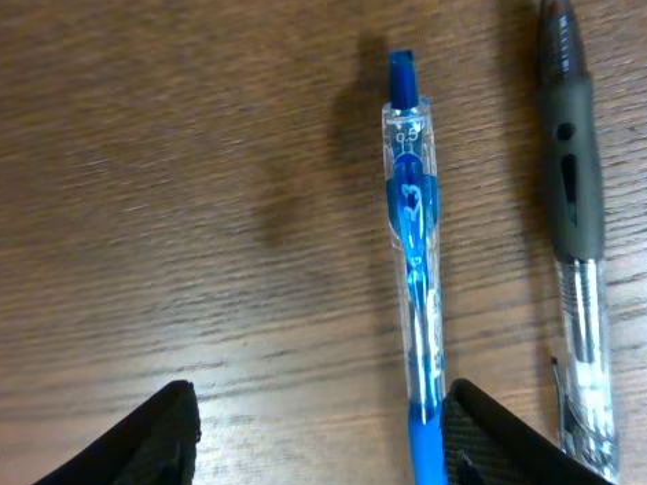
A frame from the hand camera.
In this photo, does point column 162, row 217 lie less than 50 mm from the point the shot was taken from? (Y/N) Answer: N.
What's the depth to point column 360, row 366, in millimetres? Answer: 127 mm.
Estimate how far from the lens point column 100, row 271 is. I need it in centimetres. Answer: 12.2 cm.
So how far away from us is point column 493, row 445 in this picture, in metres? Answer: 0.068 m.
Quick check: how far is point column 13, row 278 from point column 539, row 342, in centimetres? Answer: 14.7 cm.
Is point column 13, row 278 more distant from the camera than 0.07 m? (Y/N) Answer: Y.
